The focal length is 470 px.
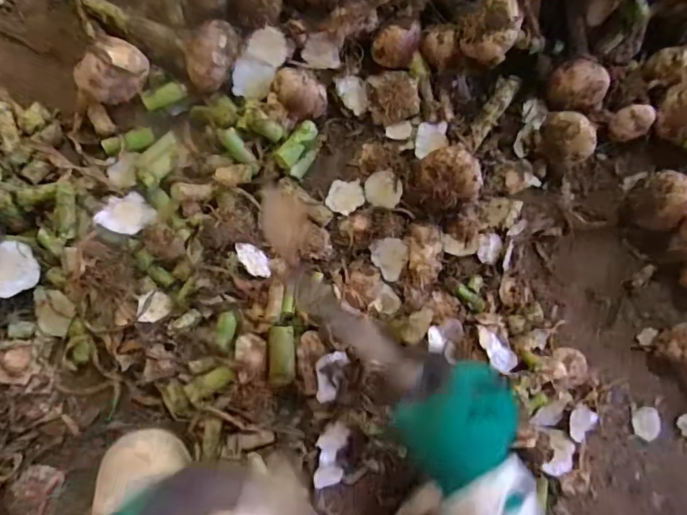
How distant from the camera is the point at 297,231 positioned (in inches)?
18.59

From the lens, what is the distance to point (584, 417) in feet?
1.643

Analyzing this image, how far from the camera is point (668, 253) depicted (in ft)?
1.694

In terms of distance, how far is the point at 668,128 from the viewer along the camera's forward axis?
0.521 meters

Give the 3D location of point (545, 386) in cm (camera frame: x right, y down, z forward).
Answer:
(21.0, 13.4, 49.9)

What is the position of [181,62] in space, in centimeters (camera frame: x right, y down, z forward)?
(-15.9, -19.2, 45.9)

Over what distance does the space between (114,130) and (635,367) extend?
606 millimetres

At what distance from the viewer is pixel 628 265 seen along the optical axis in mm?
533

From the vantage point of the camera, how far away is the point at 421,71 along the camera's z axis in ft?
1.596

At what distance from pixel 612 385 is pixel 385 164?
34.1 cm

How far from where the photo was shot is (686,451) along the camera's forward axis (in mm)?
516

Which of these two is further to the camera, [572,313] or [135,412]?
[572,313]

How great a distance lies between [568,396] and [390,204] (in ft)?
0.902

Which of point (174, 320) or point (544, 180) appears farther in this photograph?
point (544, 180)

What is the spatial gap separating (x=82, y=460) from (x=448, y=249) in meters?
0.415

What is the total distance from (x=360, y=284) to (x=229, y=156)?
18.4cm

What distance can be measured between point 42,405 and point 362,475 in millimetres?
317

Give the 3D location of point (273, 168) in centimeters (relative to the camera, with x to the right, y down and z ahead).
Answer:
(-7.1, -9.0, 47.7)

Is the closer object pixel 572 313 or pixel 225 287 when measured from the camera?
pixel 225 287

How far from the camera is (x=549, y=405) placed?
0.486 metres

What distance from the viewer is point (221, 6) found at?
0.469m
